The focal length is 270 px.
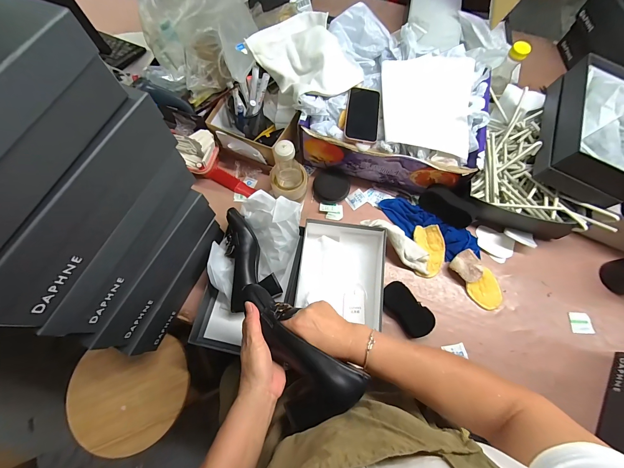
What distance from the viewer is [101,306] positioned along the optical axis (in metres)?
0.41

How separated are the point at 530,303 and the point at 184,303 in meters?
0.79

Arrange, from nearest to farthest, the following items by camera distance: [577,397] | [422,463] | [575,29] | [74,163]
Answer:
[422,463] → [74,163] → [577,397] → [575,29]

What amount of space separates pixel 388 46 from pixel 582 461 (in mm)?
774

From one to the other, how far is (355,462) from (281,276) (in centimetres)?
42.7

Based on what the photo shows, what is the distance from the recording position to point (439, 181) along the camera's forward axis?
633 millimetres

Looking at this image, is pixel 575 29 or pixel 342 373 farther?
pixel 575 29

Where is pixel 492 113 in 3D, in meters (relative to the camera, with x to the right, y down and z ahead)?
(0.467, -0.312, 0.708)

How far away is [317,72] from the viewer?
635 mm

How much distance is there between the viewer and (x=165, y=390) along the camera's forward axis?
25.49 inches

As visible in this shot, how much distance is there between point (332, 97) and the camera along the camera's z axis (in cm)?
61.7

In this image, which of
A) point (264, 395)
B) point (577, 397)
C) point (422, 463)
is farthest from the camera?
point (577, 397)

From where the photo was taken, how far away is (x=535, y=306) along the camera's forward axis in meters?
0.63

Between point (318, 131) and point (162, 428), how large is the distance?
763mm

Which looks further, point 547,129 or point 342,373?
point 547,129

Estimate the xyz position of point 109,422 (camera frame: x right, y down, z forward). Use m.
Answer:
(-0.460, 0.428, 0.622)

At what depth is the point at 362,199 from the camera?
2.317 feet

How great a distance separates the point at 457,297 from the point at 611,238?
41.1cm

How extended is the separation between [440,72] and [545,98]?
0.27 meters

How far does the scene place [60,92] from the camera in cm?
26.6

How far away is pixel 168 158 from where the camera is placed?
0.42m

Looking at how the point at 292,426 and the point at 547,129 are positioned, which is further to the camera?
the point at 547,129

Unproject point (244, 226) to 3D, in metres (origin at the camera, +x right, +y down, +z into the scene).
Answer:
(-0.149, -0.017, 0.603)
